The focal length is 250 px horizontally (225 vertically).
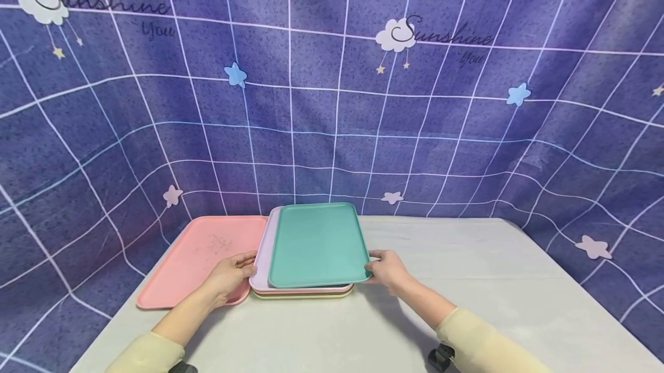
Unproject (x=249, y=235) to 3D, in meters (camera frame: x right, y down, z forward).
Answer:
(-0.248, 0.153, 0.689)

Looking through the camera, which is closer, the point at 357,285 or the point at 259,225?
the point at 357,285

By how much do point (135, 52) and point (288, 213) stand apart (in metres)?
0.505

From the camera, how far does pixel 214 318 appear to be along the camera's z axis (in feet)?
1.562

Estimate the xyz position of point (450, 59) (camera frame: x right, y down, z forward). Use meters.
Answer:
(0.230, -0.290, 0.507)

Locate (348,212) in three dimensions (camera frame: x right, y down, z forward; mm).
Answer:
(29, 84, 719)

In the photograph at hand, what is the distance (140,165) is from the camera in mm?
546

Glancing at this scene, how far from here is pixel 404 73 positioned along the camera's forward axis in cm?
50.9

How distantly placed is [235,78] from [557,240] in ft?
2.898

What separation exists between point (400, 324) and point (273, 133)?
529 mm

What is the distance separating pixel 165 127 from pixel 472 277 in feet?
2.655

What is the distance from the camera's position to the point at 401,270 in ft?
1.519

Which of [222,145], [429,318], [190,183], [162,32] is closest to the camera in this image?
[429,318]

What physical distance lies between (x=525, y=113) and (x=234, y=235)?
2.670 ft

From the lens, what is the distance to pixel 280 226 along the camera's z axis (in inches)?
25.65

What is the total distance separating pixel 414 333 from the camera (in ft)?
1.513

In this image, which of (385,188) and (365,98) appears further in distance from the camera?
(385,188)

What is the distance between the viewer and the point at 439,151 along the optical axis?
0.641 metres

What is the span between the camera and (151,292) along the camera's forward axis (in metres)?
0.514

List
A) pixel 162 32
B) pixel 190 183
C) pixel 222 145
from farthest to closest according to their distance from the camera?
pixel 190 183 → pixel 222 145 → pixel 162 32

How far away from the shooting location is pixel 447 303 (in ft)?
1.288

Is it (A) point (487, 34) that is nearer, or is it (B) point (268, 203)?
(A) point (487, 34)

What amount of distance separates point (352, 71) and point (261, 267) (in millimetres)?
498
